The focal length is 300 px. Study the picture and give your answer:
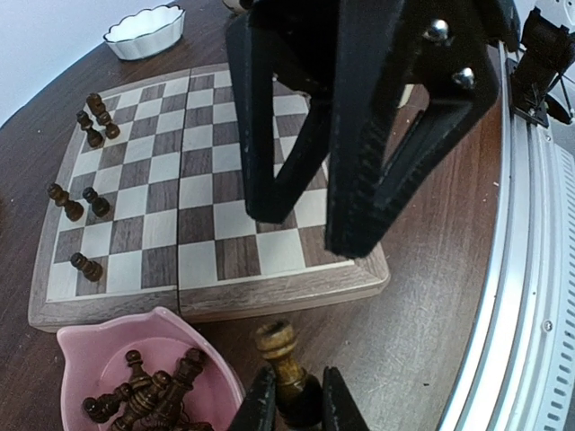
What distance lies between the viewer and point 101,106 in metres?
0.258

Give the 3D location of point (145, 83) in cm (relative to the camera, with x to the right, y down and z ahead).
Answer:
(-18.2, -17.1, 30.9)

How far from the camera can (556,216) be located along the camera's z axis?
0.824 ft

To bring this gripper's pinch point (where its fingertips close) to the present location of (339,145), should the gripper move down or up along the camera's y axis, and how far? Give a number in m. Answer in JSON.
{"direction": "up", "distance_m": 0.072}

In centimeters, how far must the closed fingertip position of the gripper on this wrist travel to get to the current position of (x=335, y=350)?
11.1

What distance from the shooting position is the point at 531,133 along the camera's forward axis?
31.8cm

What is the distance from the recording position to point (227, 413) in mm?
163

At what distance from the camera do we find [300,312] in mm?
209

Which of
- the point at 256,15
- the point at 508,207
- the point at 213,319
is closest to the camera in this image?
the point at 256,15

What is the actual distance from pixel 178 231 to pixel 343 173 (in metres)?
0.172

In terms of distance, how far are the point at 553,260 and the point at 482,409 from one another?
0.166 metres

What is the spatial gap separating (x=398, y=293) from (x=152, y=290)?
0.585 ft

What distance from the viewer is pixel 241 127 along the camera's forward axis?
10.3 cm

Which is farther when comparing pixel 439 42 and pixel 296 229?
pixel 296 229

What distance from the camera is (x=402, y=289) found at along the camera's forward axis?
0.218 m

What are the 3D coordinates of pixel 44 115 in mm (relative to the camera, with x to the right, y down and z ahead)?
(-385, -166, 331)

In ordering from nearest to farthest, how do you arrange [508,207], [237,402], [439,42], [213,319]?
[439,42] → [237,402] → [213,319] → [508,207]

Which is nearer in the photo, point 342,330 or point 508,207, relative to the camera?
point 342,330

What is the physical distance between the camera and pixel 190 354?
0.172 m

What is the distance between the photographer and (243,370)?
18.8cm

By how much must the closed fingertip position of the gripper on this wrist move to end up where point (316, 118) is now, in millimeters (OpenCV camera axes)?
(8, -99, 34)

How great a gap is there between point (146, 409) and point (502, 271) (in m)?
0.296

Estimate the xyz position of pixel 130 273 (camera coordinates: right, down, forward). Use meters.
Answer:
(-0.119, 0.035, 0.193)

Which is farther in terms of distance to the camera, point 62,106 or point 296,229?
point 62,106

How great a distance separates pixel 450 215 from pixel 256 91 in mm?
220

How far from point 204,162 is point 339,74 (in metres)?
0.200

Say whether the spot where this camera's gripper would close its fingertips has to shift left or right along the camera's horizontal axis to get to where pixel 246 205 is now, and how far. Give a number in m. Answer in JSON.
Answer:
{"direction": "left", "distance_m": 0.019}
